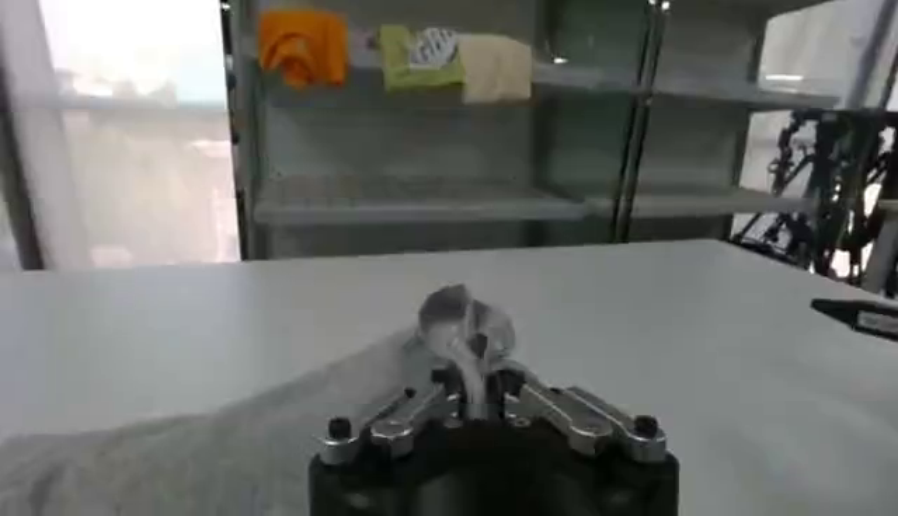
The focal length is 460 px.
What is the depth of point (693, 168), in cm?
189.7
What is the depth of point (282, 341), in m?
0.397
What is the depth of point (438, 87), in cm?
110.0
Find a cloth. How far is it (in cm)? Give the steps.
Position in the image: (303, 37)
Edge pixels: (258, 49), (347, 49)
Apparent span = 347 − 258 = 89 px
True span ≈ 18.3 cm
Distance = focal length × true span ÷ apparent span = 460 × 18.3 ÷ 89 = 94.6 cm
